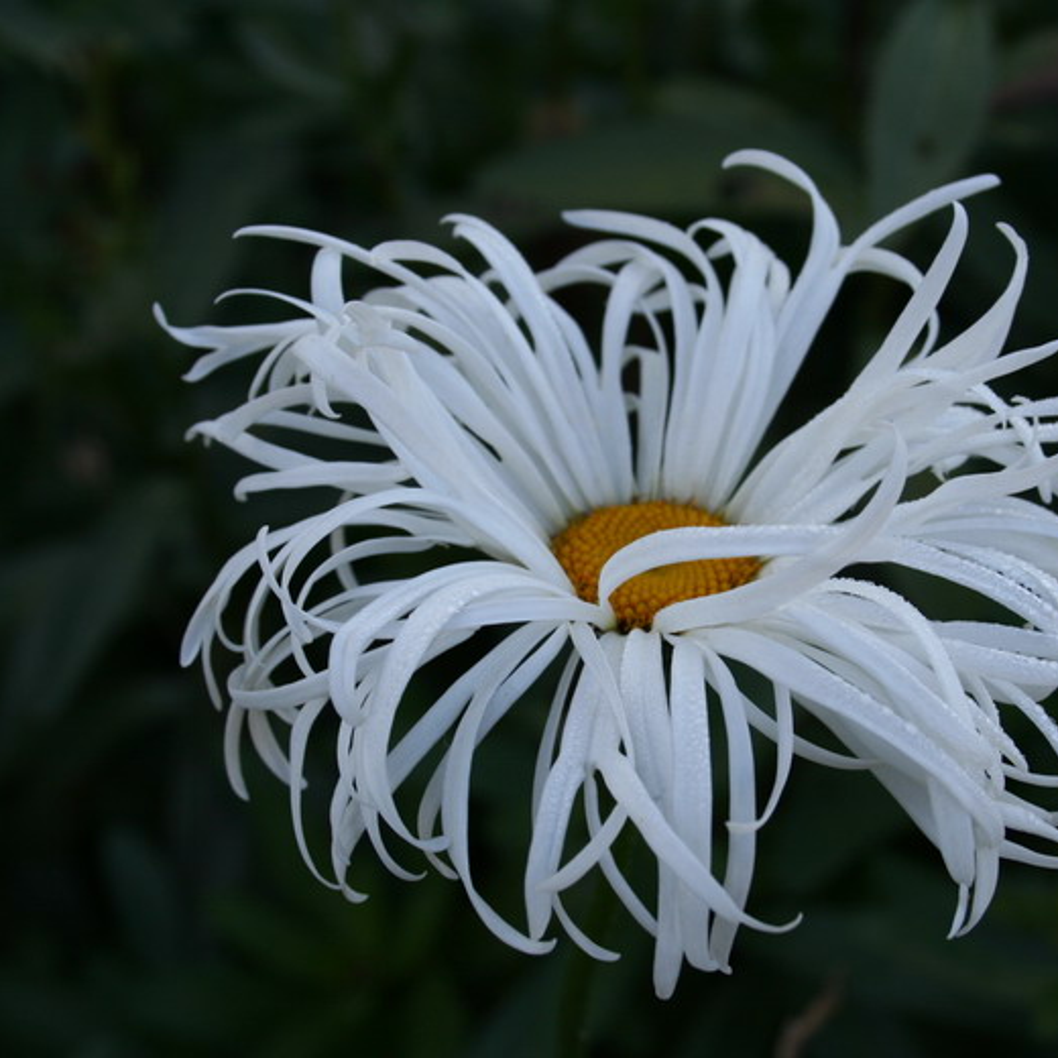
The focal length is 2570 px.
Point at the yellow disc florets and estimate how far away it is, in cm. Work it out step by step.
Location: (650, 582)
Endpoints: (552, 546), (757, 572)
Span in pixels = √((757 - 552)² + (572 - 546)²) = 207 px
Actual span ≈ 2.3 cm
Distance from the camera = focal length · actual span / span in pixels = 2570 · 2.3 / 207 = 28.6 cm
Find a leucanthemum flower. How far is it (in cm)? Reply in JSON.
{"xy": [654, 558], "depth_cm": 25.6}
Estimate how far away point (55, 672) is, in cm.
41.4
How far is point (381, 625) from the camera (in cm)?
24.9
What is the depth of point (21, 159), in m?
0.442
